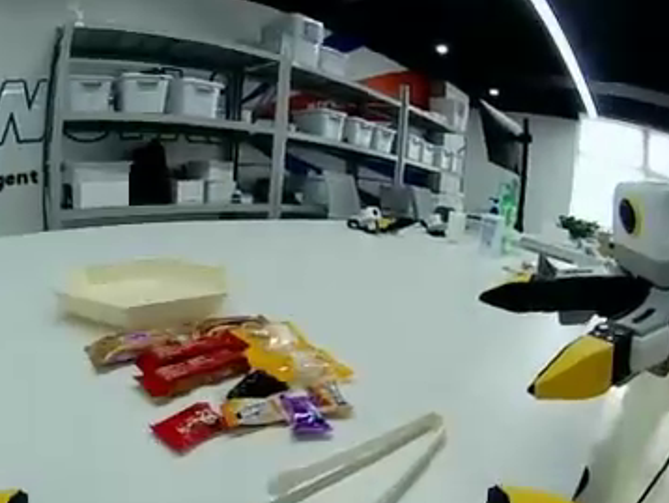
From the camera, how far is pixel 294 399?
0.26 meters

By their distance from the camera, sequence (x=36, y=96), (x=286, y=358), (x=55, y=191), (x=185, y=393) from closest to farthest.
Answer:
(x=185, y=393) → (x=286, y=358) → (x=55, y=191) → (x=36, y=96)

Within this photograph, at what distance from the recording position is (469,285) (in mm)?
783

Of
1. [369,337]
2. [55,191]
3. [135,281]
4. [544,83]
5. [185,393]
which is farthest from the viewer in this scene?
[544,83]

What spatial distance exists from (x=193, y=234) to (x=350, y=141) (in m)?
2.38

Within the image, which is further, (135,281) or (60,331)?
(135,281)

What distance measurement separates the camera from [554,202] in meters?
4.69

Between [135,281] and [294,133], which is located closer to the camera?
[135,281]

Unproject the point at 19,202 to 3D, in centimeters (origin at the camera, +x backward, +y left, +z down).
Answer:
(-198.3, 201.4, -42.3)

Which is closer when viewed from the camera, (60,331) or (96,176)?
(60,331)

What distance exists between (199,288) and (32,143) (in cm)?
245.5

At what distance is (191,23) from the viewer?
2.65 metres

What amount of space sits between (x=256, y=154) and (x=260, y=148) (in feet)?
0.19

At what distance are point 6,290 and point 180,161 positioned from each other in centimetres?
256.3

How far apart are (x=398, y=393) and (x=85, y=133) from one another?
109.20 inches

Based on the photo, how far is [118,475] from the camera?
16.3cm

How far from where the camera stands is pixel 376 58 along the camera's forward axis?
396.0cm

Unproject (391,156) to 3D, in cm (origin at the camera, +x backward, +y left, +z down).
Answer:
(-356.4, -54.2, -88.2)

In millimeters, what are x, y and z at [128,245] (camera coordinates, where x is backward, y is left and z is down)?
(-764, 436, -24)

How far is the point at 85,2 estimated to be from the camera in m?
2.00

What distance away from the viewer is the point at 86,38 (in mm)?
1784

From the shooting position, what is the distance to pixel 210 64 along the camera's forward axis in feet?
8.93

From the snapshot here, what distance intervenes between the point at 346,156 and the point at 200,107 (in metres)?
1.58
